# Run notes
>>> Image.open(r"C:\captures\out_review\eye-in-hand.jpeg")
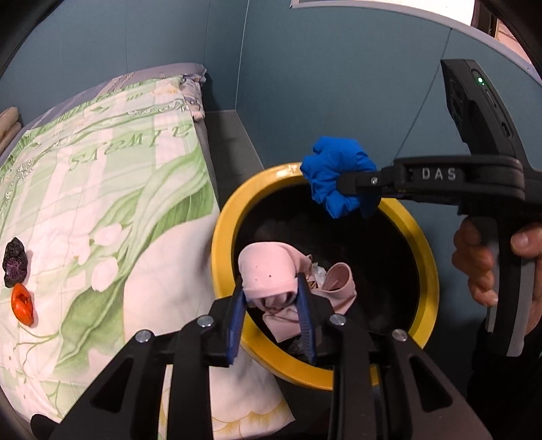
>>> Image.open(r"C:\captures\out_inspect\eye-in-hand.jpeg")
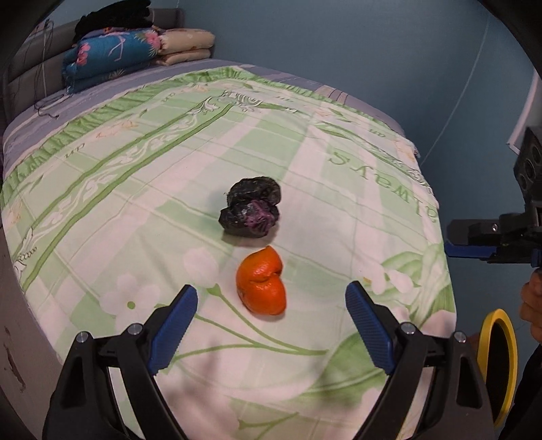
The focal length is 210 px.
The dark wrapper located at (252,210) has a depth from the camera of 23 centimeters.
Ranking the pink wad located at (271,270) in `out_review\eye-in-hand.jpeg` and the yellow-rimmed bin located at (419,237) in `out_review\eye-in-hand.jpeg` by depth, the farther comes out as the yellow-rimmed bin.
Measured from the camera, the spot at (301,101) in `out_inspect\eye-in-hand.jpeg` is 67 centimeters away.
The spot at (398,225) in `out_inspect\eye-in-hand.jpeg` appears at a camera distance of 35 centimeters.
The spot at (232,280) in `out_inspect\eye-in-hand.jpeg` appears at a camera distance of 21 centimeters.
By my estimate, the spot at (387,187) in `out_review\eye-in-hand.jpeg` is 13 centimeters from the camera.
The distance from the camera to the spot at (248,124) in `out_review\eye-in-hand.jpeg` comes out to 124 centimeters.
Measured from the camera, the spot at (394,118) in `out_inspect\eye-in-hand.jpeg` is 122 centimeters away.
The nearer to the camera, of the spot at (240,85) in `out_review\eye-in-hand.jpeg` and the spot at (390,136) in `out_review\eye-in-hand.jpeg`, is the spot at (390,136) in `out_review\eye-in-hand.jpeg`.
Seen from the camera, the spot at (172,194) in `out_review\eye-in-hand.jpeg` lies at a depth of 30 centimeters.
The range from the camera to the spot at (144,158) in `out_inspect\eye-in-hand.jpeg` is 31 centimeters.
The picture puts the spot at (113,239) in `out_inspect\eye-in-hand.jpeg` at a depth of 20 centimeters.
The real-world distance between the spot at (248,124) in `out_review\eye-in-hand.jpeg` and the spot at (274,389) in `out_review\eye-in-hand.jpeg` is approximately 138 centimeters.
